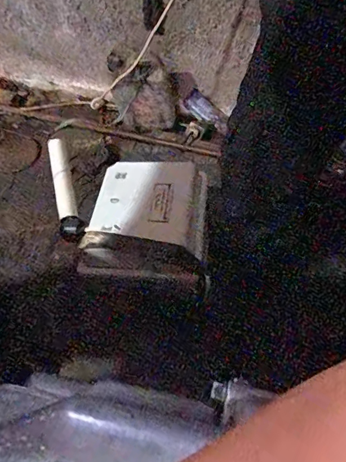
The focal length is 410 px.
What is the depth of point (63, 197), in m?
0.433
